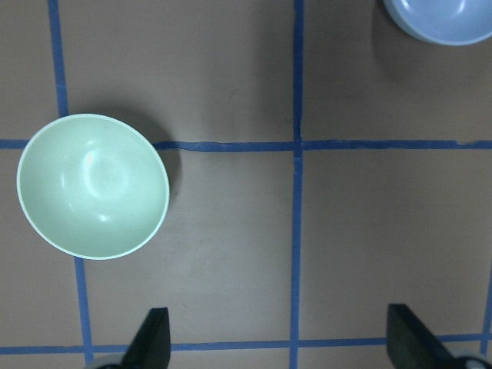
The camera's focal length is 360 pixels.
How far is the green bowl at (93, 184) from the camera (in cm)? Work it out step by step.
Actual size: about 13.5 cm
Edges: (93, 114), (93, 258)
Size in the image = 258 - 114 = 144 px
Distance from the camera = focal length * actual size / size in the image = 360 * 13.5 / 144 = 33.8 cm
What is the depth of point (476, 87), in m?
0.384
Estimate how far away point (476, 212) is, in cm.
41.2
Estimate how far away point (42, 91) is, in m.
0.359
